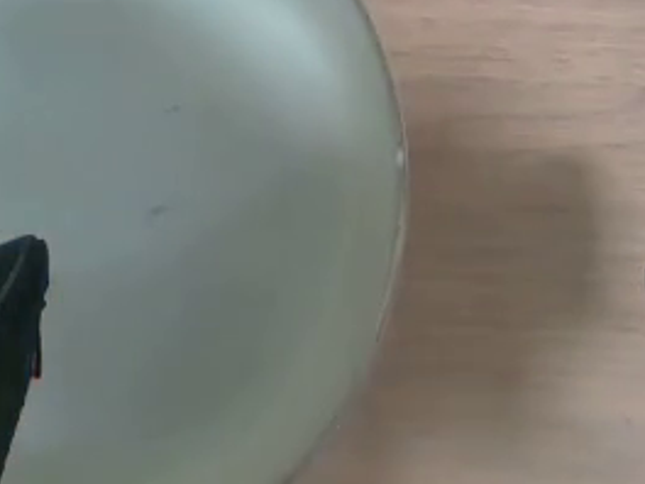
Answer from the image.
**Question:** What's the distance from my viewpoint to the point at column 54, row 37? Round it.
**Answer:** 16 cm

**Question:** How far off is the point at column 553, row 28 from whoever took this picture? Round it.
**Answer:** 15 cm

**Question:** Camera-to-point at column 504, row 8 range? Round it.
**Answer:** 16 cm

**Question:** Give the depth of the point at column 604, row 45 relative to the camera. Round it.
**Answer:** 15 cm

